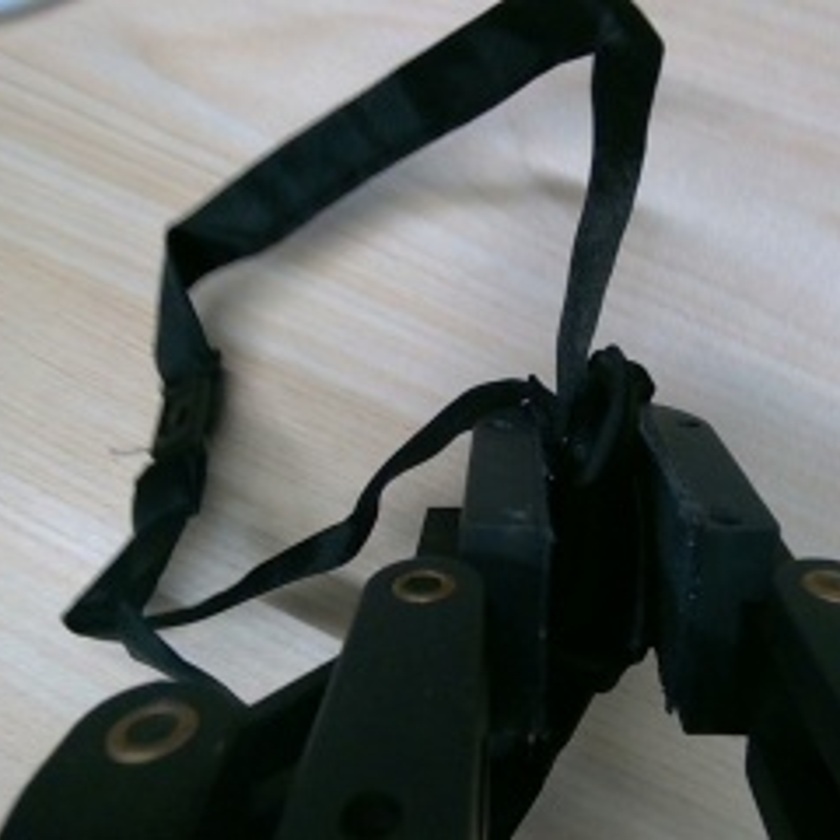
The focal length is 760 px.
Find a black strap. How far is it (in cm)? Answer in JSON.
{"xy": [530, 36], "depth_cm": 13.6}
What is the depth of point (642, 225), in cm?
15.2
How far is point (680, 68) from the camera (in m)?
0.157
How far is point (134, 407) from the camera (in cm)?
15.7
